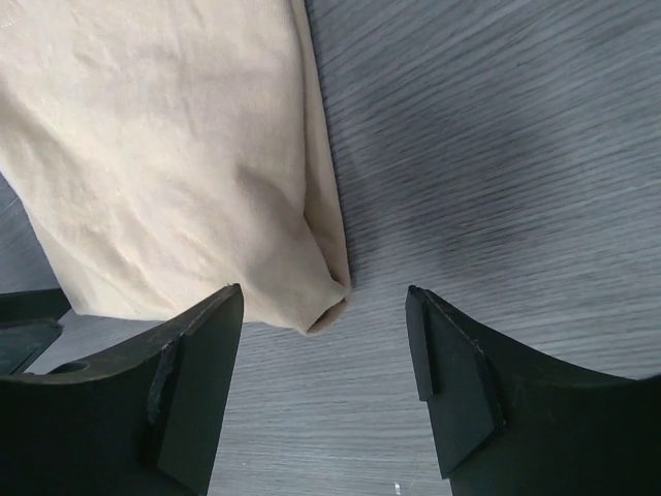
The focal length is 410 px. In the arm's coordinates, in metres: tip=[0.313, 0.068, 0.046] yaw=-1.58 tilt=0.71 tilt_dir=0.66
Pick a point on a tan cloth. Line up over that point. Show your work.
Tan cloth: pixel (166, 164)
Spot straight below the gripper: (361, 266)
Offset right in the image ≈ -0.085 m
Offset up in the image ≈ 0.041 m
Image right, in the arm's axes = (cos(yaw), sin(yaw)) = (cos(-1.58), sin(-1.58)) = (-0.009, -1.000)
Image up, in the arm's axes = (-sin(yaw), cos(yaw)) = (1.000, -0.009)
Move = offset right × image right + offset up × image up = -0.085 × (-0.009, -1.000) + 0.041 × (1.000, -0.009) = (0.042, 0.085) m
New position = tip + move = (0.313, 0.068) + (0.042, 0.085) = (0.355, 0.153) m
Distance to move = √(0.042² + 0.085²) = 0.095 m
Lined up before moving (within 0.02 m)? 0.095 ≥ 0.02, so no
